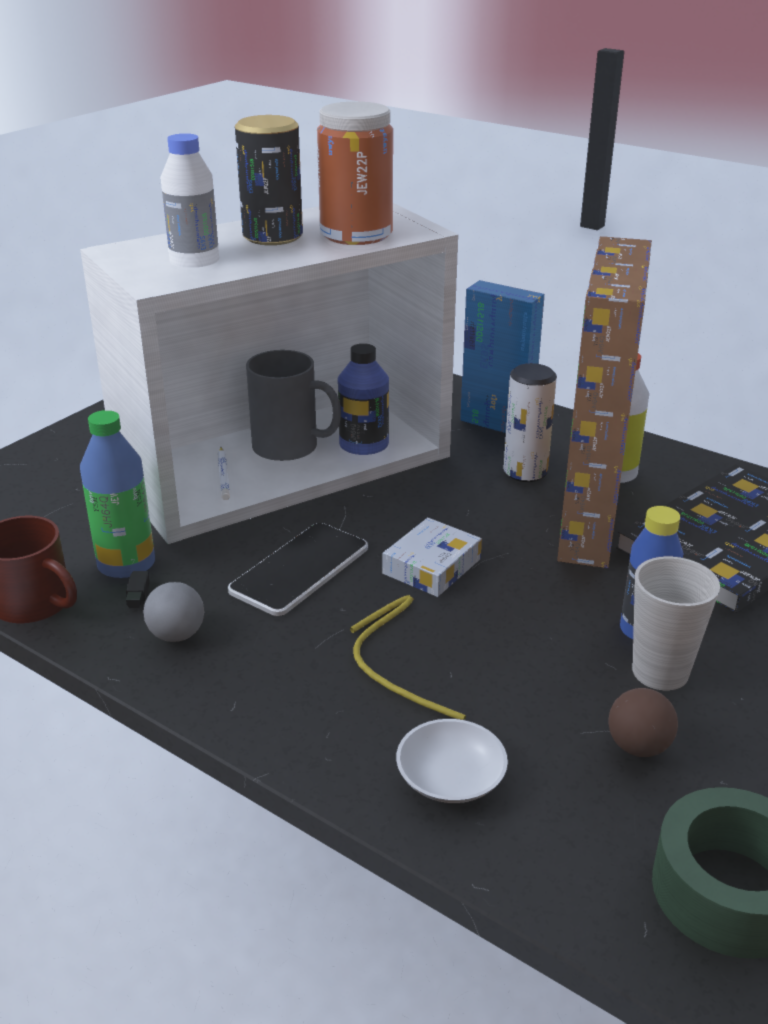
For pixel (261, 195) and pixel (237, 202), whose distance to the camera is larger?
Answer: Pixel (237, 202) is further.
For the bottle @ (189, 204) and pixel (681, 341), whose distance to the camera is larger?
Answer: Pixel (681, 341) is further.
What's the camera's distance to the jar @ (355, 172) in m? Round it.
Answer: The camera is 1.11 metres from the jar @ (355, 172).
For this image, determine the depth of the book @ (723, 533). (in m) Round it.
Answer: It's roughly 1.16 metres from the lens.
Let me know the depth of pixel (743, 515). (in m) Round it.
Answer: Looks like 1.19 metres.
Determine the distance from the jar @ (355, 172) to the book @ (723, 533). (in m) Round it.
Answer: It's about 0.54 metres.
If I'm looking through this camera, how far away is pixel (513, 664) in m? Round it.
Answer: That's 1.01 metres.
